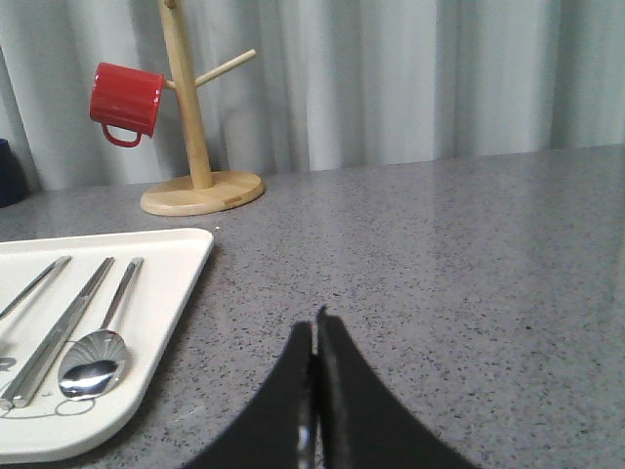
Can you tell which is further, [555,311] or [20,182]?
[20,182]

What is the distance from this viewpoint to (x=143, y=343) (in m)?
0.308

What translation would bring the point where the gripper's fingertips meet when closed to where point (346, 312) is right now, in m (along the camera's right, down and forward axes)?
(0.022, 0.028, 0.207)

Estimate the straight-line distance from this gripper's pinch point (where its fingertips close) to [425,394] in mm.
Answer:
151

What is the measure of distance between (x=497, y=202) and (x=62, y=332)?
0.407 metres

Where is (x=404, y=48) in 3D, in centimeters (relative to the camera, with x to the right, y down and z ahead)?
(12.2, -22.4, 62.0)

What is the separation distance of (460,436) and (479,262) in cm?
18.2

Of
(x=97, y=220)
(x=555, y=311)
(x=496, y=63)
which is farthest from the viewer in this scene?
(x=496, y=63)

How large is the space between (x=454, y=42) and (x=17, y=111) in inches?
23.20

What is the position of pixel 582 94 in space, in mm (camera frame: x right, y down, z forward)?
(362, -171, 643)

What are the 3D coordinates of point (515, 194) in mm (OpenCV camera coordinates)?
(218, -30, 513)

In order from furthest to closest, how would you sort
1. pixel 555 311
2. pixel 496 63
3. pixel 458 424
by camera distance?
pixel 496 63 → pixel 555 311 → pixel 458 424

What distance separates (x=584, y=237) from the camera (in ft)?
1.313

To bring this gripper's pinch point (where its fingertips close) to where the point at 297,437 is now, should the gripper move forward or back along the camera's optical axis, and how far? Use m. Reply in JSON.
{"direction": "back", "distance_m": 0.048}

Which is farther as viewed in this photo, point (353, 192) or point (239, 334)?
point (353, 192)

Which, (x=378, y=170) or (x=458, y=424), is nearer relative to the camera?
(x=458, y=424)

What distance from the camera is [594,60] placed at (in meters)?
0.624

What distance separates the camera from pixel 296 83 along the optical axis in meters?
0.642

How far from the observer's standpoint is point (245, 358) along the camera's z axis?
286 mm

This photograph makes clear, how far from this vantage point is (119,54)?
62.6 centimetres

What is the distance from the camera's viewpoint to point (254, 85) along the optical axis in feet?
2.100

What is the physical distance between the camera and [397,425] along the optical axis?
7.0 cm

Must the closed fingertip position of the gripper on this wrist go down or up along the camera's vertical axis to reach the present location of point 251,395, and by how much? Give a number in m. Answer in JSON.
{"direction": "down", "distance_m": 0.059}

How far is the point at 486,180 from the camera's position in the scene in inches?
22.38

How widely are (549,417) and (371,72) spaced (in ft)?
1.649

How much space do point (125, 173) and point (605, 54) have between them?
0.664m

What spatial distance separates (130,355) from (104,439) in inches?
3.02
